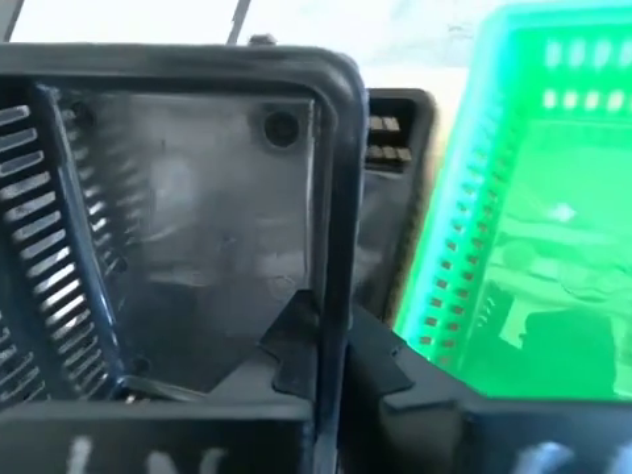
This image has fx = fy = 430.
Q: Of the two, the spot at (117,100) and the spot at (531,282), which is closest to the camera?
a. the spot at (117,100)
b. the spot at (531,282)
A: a.
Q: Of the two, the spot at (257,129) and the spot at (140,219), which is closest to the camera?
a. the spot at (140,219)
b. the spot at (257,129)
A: b.
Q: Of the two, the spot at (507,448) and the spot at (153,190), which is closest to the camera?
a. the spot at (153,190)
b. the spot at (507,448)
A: b.
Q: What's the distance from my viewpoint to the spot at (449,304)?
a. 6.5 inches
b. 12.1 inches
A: a.
